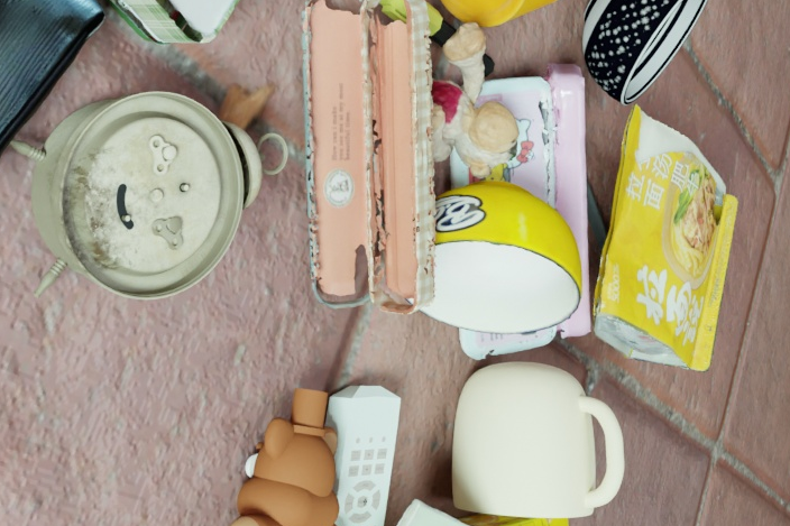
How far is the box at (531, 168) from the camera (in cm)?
74.1
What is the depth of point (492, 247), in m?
0.629
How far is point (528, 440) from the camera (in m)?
0.663
